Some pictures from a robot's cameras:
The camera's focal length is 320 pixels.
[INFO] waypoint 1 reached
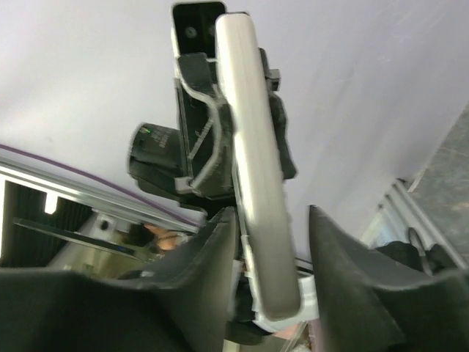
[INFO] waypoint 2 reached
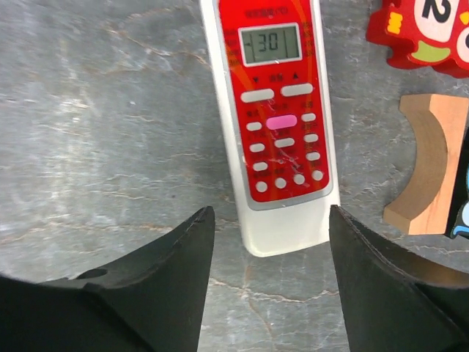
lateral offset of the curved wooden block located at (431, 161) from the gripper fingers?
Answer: 3.6 in right.
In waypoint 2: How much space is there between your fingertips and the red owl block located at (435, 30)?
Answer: 4.9 in.
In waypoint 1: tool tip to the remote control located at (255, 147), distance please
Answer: 1.5 in.
